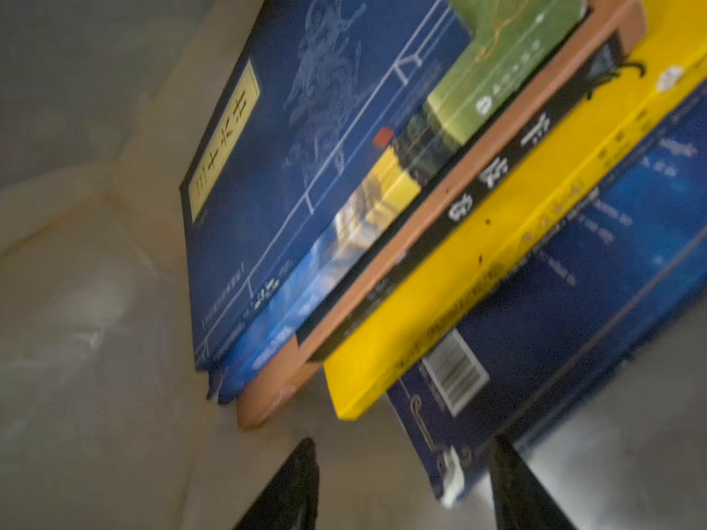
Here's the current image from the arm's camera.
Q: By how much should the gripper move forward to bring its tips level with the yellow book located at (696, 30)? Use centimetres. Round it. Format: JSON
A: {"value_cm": 3}
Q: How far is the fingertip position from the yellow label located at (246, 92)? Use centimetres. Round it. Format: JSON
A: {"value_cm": 17}
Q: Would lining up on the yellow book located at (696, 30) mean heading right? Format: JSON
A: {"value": true}
